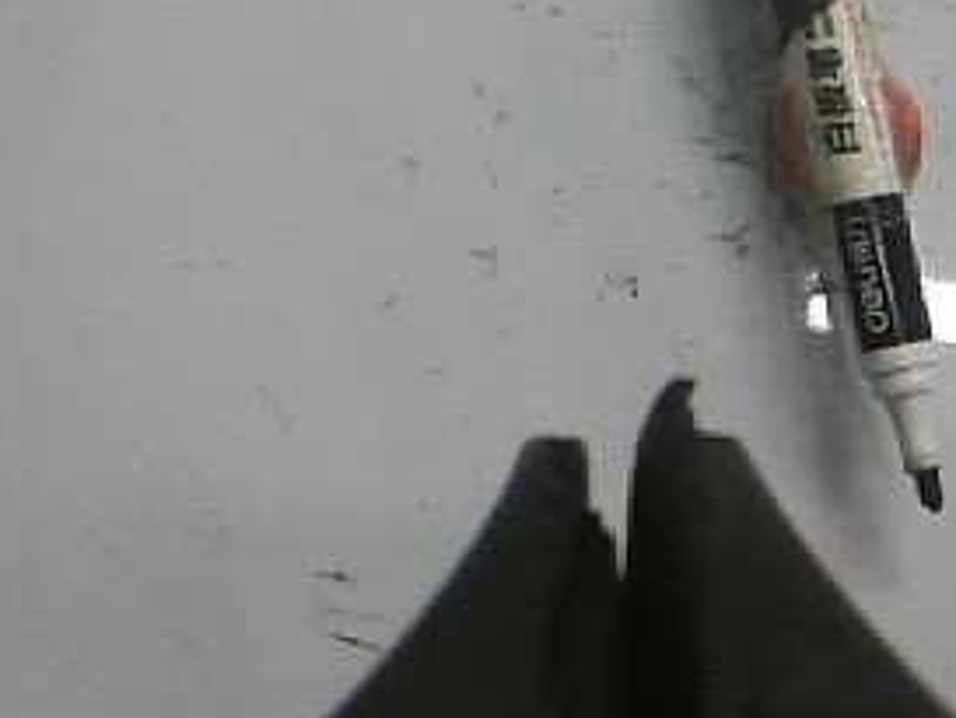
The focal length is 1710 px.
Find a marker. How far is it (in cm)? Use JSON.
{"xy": [852, 124], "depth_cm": 32.5}
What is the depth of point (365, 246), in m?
0.351
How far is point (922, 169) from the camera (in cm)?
34.8
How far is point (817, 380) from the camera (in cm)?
34.3
